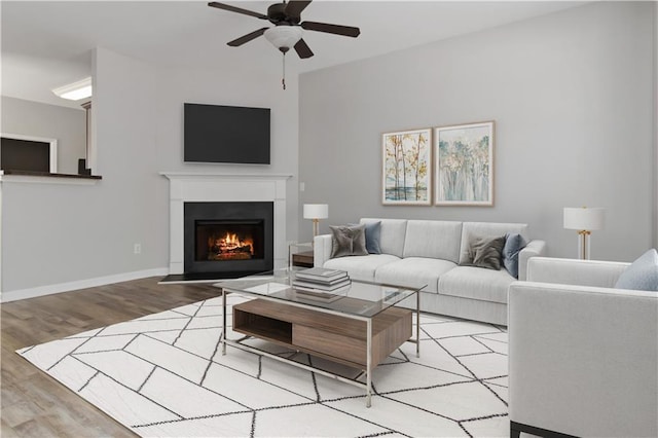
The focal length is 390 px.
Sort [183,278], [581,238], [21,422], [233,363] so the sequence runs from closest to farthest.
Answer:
[21,422] < [233,363] < [581,238] < [183,278]

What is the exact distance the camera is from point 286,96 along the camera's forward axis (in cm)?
559

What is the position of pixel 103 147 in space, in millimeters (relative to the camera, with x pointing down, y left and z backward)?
(-859, 2712, -4637)

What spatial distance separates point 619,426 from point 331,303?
1.31 m

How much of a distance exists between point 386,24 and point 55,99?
5.97 metres

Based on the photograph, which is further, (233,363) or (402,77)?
(402,77)

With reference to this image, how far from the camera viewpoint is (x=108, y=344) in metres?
2.71

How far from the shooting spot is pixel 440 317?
3.39 metres

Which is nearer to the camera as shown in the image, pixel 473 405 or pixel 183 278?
pixel 473 405

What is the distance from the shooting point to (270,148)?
18.3ft

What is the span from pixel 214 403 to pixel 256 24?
11.8ft

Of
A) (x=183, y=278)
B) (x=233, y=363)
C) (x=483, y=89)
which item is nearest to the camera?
(x=233, y=363)

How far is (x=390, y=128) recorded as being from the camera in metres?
4.82

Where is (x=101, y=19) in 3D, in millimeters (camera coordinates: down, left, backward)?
(-2044, 2328, -3945)

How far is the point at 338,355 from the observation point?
2.08 metres

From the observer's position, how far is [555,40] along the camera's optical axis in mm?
3768

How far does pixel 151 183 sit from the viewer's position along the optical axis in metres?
5.18

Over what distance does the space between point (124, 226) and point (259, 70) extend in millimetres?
2779

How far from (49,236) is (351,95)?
3.92 metres

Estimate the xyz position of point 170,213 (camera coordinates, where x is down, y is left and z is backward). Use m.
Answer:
(-0.08, 2.16, -5.26)

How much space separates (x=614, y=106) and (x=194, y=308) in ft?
14.0

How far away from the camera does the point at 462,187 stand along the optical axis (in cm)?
428
